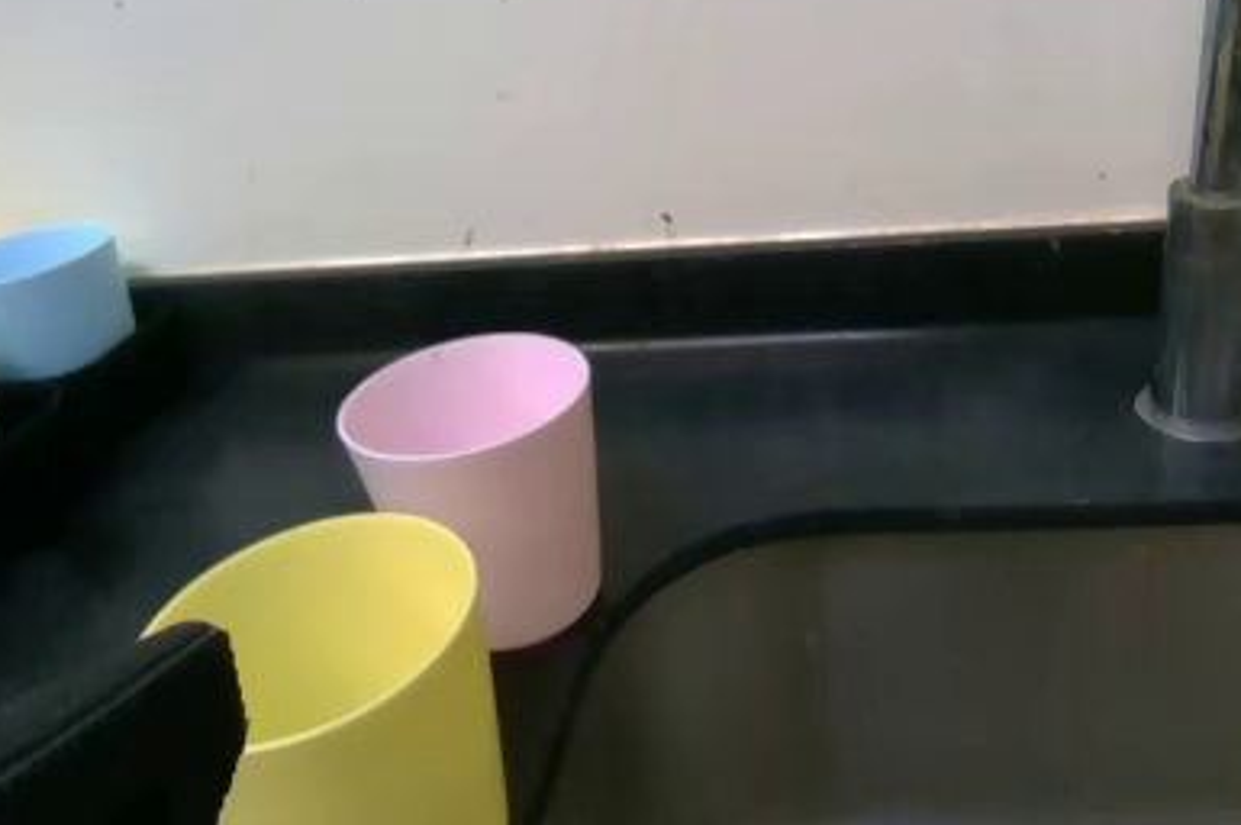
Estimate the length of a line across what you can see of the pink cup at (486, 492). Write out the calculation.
Real size ≈ 6.6 cm
Opposite edges: (371, 501), (596, 484)
Size in pixels = √((596 − 371)² + (501 − 484)²) = 226 px
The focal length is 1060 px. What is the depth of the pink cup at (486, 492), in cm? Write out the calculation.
Distance = focal length × real size / size in pixels = 1060 × 6.6 / 226 = 31.0 cm
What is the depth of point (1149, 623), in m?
0.353
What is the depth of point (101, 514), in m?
0.434
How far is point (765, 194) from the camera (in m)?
0.487
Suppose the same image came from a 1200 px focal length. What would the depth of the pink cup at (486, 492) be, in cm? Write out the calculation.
Distance = focal length × real size / size in pixels = 1200 × 6.6 / 226 = 35.0 cm
